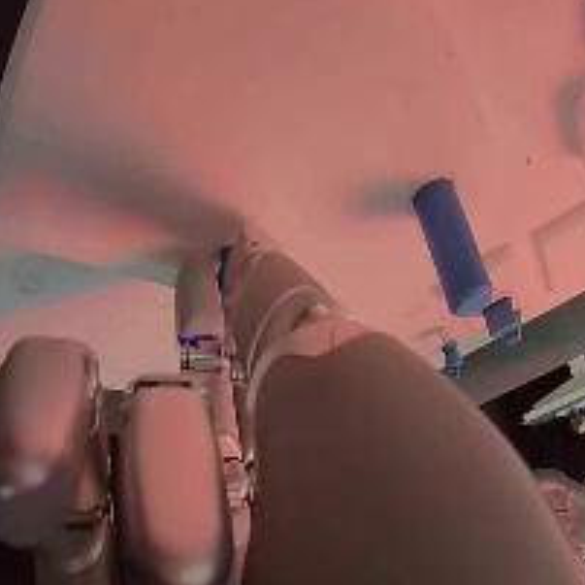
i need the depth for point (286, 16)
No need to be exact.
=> 9 cm
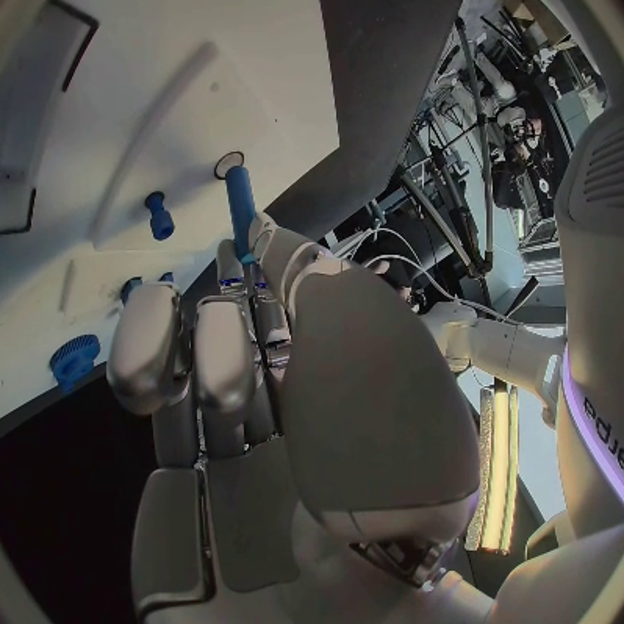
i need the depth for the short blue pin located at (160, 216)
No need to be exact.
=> 9 cm
